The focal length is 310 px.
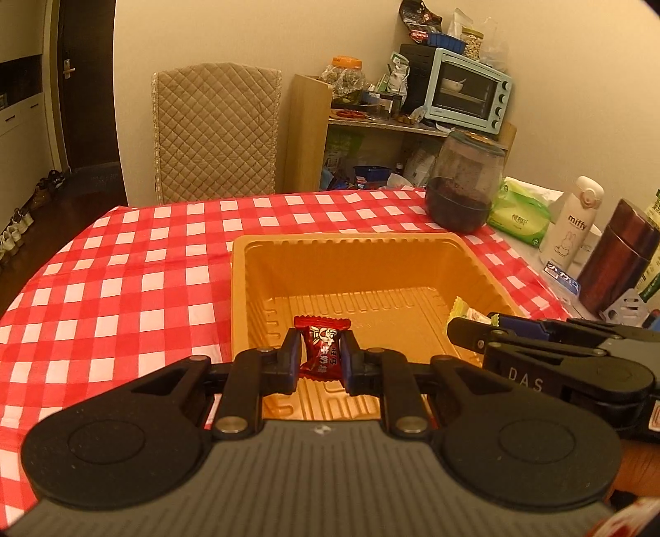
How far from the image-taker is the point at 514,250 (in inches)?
19.75

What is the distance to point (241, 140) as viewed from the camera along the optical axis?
3.144 ft

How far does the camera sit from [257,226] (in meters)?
0.44

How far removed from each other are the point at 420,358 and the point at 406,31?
1.38 meters

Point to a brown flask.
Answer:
[616, 255]

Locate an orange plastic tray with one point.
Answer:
[350,241]

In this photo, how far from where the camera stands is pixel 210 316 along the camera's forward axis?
29.8 cm

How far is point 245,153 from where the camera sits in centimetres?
98.6

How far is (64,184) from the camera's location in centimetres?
198.2

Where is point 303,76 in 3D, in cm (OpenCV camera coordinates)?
(-6.7, -66.9, 97.6)

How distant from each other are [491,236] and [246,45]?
106.4 centimetres

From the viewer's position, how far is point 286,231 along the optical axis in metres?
0.44

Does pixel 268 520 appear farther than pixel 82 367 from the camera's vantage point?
No

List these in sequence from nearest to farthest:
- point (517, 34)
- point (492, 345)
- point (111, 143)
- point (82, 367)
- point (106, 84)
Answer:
point (492, 345) → point (82, 367) → point (517, 34) → point (106, 84) → point (111, 143)

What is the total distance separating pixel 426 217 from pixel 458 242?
184mm

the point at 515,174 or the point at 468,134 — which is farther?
the point at 515,174

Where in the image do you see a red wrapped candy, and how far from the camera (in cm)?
(322, 350), 14.4 cm

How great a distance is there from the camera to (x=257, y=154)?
1005mm

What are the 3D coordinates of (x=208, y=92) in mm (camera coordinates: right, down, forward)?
(-361, -537, 830)

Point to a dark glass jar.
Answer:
(465, 187)

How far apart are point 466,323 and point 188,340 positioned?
242mm
